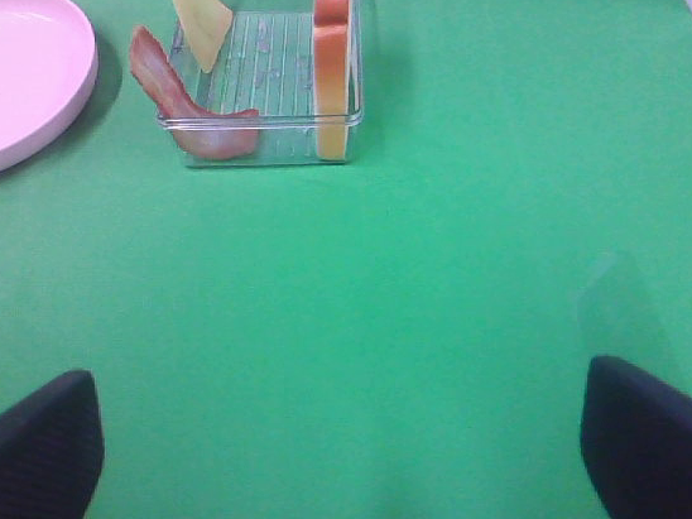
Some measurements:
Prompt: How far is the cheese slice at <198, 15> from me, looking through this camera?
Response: 47cm.

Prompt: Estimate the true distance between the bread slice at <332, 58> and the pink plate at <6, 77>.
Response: 27cm.

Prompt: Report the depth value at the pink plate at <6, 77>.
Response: 47cm.

